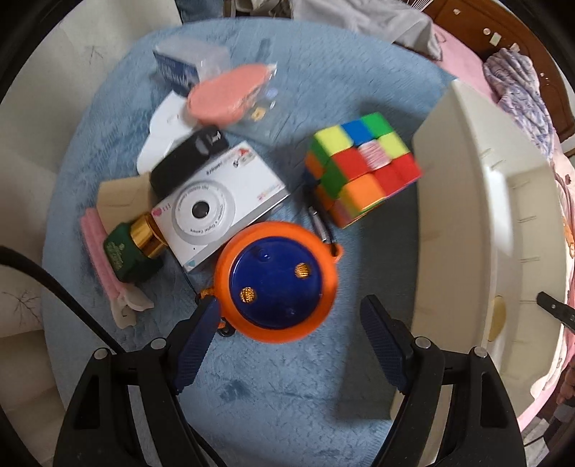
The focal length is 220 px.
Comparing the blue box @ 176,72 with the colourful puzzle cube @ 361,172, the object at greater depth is the blue box.
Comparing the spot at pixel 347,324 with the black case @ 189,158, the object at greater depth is the spot at pixel 347,324.
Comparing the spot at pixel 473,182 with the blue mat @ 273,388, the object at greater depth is the blue mat @ 273,388.
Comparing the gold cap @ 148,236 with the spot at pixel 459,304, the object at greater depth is the gold cap @ 148,236.
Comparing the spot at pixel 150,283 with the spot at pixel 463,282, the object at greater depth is the spot at pixel 150,283.
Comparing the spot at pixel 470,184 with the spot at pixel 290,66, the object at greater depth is the spot at pixel 290,66.
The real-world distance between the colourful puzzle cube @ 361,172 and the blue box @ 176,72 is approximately 187 millimetres.
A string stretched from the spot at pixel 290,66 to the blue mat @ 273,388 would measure 314 millimetres.
